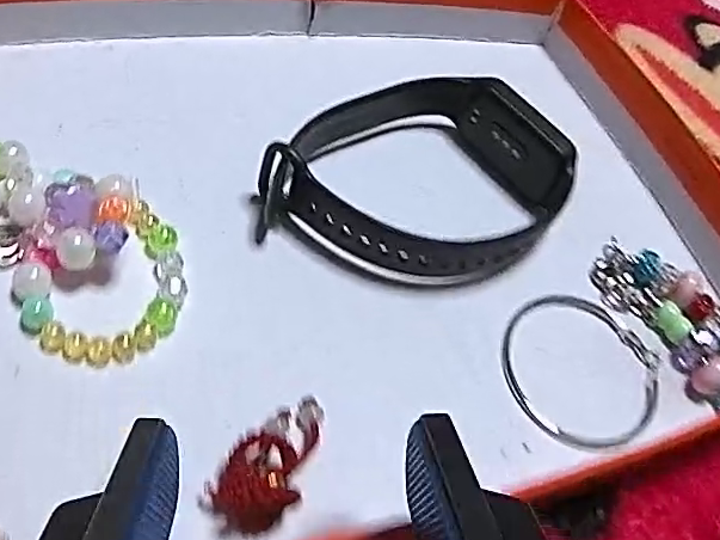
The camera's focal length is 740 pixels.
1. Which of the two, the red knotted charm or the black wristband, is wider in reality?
The black wristband.
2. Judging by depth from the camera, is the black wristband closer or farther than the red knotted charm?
Farther.
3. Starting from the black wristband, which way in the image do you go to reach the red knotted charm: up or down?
Down.
